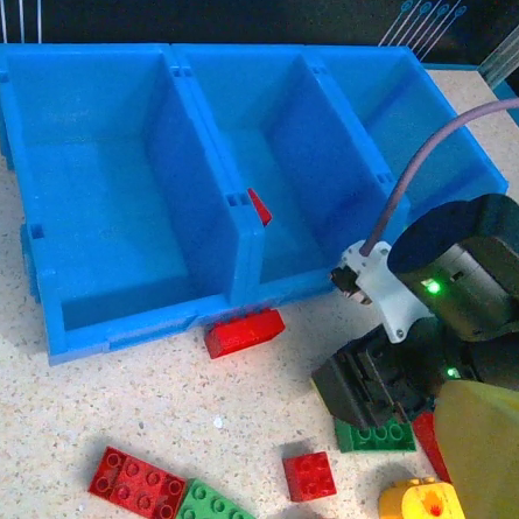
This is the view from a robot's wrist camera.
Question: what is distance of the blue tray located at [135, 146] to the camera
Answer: 48.3 cm.

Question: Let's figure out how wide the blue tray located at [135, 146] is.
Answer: 25.1 cm

